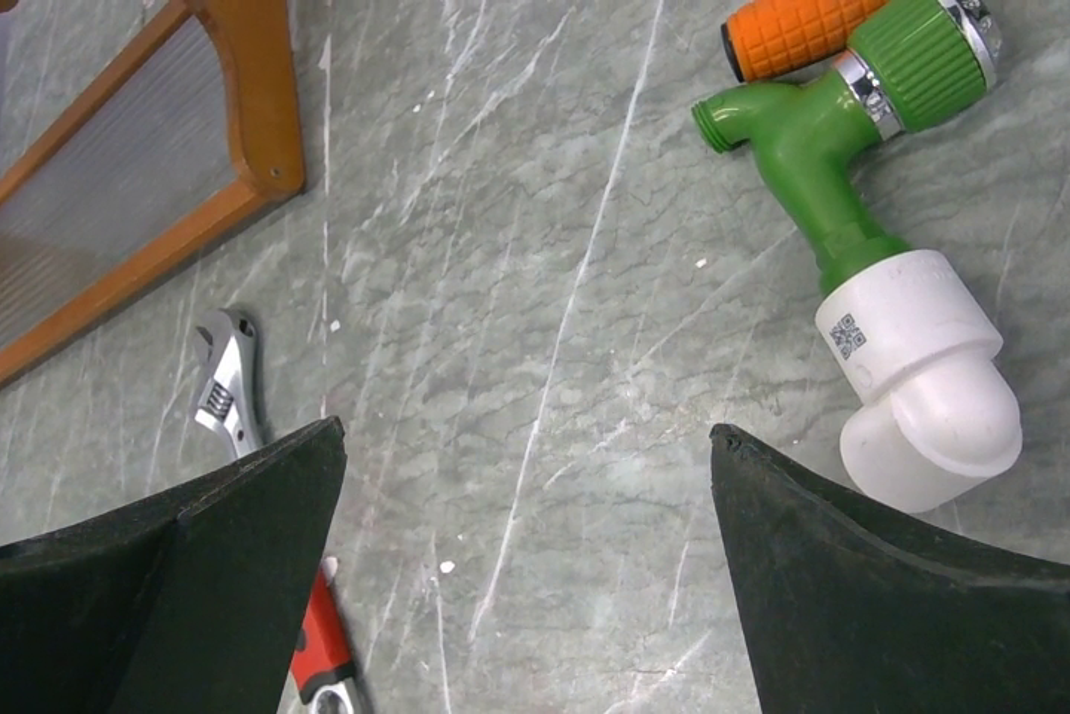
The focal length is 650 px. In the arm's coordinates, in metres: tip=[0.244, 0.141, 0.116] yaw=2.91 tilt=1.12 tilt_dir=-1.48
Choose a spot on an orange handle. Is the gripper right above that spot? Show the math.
Orange handle: at (782, 33)
Going straight down, the gripper lands at: (693, 442)
Gap right in the picture ~ 0.046 m
Gap up in the picture ~ 0.132 m
Picture right, in the arm's axes = (cos(yaw), sin(yaw)) = (cos(2.91), sin(2.91)) = (-0.973, 0.230)
Picture up, in the arm's axes = (-sin(yaw), cos(yaw)) = (-0.230, -0.973)
Move = gap right * picture right + gap up * picture up = 0.046 * (-0.973, 0.230) + 0.132 * (-0.230, -0.973) = (-0.075, -0.118) m
New position = tip + move = (0.244, 0.141) + (-0.075, -0.118) = (0.169, 0.023) m
Length of the move = sqrt((-0.075)**2 + (-0.118)**2) = 0.140 m
Lined up (within 0.02 m)? 0.140 >= 0.02, so no
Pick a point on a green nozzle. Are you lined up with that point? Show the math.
Green nozzle: at (913, 73)
Going straight down, the gripper lands at: (693, 442)
Gap right in the picture ~ 0.082 m
Gap up in the picture ~ 0.102 m
Picture right, in the arm's axes = (cos(yaw), sin(yaw)) = (cos(2.91), sin(2.91)) = (-0.973, 0.230)
Picture up, in the arm's axes = (-sin(yaw), cos(yaw)) = (-0.230, -0.973)
Move = gap right * picture right + gap up * picture up = 0.082 * (-0.973, 0.230) + 0.102 * (-0.230, -0.973) = (-0.103, -0.080) m
New position = tip + move = (0.244, 0.141) + (-0.103, -0.080) = (0.141, 0.061) m
Length of the move = sqrt((-0.103)**2 + (-0.080)**2) = 0.130 m
Lined up (within 0.02 m)? 0.130 >= 0.02, so no
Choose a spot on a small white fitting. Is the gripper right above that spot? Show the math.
Small white fitting: at (931, 438)
Going straight down, the gripper lands at: (693, 442)
Gap right in the picture ~ 0.078 m
Gap up in the picture ~ -0.001 m
Picture right, in the arm's axes = (cos(yaw), sin(yaw)) = (cos(2.91), sin(2.91)) = (-0.973, 0.230)
Picture up, in the arm's axes = (-sin(yaw), cos(yaw)) = (-0.230, -0.973)
Move = gap right * picture right + gap up * picture up = 0.078 * (-0.973, 0.230) + (-0.001) * (-0.230, -0.973) = (-0.076, 0.019) m
New position = tip + move = (0.244, 0.141) + (-0.076, 0.019) = (0.168, 0.160) m
Length of the move = sqrt((-0.076)**2 + 0.019**2) = 0.078 m
Lined up (within 0.02 m)? 0.078 >= 0.02, so no
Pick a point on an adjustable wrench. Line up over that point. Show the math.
Adjustable wrench: at (323, 668)
Going straight down, the gripper lands at: (693, 442)
Gap right in the picture ~ -0.182 m
Gap up in the picture ~ -0.107 m
Picture right, in the arm's axes = (cos(yaw), sin(yaw)) = (cos(2.91), sin(2.91)) = (-0.973, 0.230)
Picture up, in the arm's axes = (-sin(yaw), cos(yaw)) = (-0.230, -0.973)
Move = gap right * picture right + gap up * picture up = -0.182 * (-0.973, 0.230) + (-0.107) * (-0.230, -0.973) = (0.202, 0.062) m
New position = tip + move = (0.244, 0.141) + (0.202, 0.062) = (0.446, 0.203) m
Length of the move = sqrt(0.202**2 + 0.062**2) = 0.211 m
Lined up already (within 0.02 m)? 0.211 >= 0.02, so no
